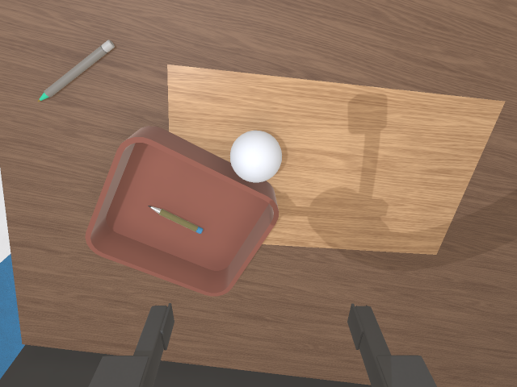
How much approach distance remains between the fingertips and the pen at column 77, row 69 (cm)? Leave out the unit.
28.4
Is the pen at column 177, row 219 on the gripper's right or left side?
left
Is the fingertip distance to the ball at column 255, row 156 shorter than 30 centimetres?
Yes
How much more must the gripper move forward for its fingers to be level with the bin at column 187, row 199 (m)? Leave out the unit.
0.285
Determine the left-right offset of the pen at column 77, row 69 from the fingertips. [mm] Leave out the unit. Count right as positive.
-212
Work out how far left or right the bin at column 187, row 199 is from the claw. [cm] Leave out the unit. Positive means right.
-10.2
